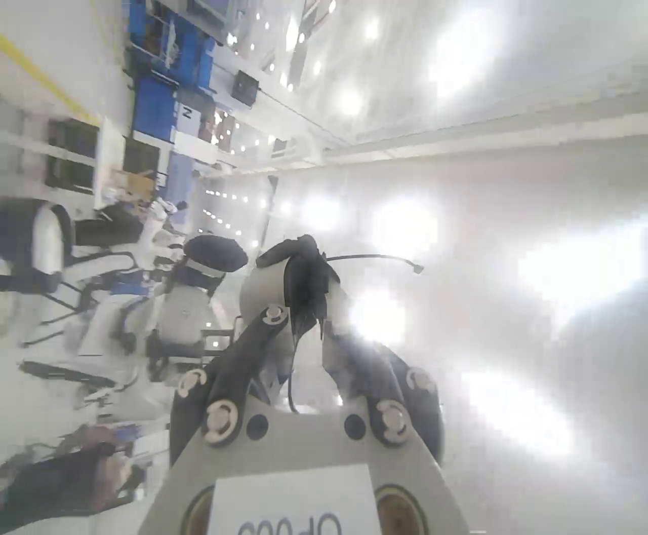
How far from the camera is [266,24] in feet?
15.99

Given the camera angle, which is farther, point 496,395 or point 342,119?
point 342,119

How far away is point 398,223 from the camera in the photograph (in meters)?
4.65

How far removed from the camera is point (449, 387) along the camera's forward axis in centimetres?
309.4

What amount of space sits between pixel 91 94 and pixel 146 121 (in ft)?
7.04

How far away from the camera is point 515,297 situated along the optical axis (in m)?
3.35

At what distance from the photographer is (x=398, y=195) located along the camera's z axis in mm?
4734

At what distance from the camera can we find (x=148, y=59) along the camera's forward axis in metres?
4.23

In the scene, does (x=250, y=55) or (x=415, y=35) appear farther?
(x=250, y=55)

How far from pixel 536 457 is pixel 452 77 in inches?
209.48

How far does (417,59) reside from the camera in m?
4.03

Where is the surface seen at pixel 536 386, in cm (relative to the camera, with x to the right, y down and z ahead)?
(261.7, 139.7, 262.4)

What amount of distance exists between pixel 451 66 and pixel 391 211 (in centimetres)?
243.0

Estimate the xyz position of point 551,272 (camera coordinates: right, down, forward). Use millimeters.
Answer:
(3325, 96, 3130)

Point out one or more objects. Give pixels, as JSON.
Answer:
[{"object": "zip tie", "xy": [373, 256]}]

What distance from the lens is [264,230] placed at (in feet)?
22.21

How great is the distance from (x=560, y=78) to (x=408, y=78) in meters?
2.23

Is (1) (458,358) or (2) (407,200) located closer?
(1) (458,358)
